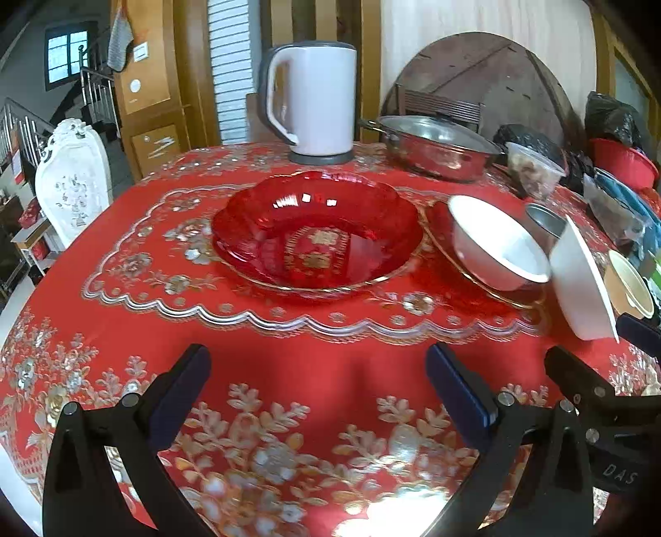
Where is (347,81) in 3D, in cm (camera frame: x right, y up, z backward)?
(5.4, 34.4, -36.9)

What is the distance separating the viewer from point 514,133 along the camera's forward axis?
0.58 metres

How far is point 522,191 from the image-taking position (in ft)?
1.25

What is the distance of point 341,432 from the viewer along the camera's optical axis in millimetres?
137

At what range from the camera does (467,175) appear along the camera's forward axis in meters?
0.39

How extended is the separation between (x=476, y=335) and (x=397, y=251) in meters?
0.11

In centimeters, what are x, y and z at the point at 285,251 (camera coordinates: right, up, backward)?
(-3.4, 2.0, -26.4)

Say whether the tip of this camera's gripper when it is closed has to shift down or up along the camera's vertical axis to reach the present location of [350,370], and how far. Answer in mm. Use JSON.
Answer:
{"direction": "down", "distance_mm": 36}

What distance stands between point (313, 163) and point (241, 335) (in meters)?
0.37

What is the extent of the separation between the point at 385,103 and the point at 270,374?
3.689 ft

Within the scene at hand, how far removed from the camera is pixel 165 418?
0.06 m

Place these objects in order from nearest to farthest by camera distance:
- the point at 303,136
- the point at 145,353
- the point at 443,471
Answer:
1. the point at 443,471
2. the point at 145,353
3. the point at 303,136

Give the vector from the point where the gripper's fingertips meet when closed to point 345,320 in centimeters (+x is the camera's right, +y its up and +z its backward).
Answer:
(2.3, -0.5, -7.2)

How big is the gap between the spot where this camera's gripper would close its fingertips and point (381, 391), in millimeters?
70

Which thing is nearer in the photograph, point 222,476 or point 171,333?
point 222,476

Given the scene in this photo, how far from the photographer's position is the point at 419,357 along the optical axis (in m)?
0.17

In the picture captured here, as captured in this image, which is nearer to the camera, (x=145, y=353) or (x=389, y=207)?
(x=145, y=353)

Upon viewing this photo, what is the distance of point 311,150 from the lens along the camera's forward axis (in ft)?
1.47

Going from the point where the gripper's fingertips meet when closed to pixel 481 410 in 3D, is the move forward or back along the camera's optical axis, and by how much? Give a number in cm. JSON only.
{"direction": "back", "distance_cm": 7.1}

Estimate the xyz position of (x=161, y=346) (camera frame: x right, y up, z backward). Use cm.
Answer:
(-13.3, -6.5, -18.1)

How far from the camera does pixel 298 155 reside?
46.4cm

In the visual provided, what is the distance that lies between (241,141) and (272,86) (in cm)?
75.8

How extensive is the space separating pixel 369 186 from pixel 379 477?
27.9 cm

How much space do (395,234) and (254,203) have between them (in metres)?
0.15

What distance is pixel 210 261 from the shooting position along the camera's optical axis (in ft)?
0.85

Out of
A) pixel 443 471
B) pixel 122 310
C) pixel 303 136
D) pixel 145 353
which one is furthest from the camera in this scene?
pixel 303 136
